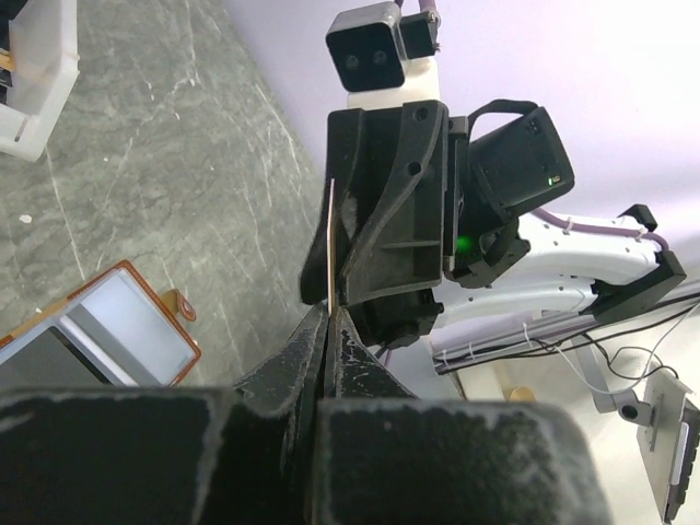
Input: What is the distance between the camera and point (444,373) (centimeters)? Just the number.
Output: 85.4
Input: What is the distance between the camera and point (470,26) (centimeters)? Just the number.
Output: 63.3
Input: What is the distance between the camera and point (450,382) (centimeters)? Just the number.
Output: 88.7
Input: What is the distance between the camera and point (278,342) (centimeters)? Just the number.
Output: 48.1
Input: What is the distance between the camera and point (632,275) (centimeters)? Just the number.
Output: 44.4
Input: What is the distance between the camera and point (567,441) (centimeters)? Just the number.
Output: 3.2
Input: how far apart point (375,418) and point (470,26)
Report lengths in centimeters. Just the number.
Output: 72.7
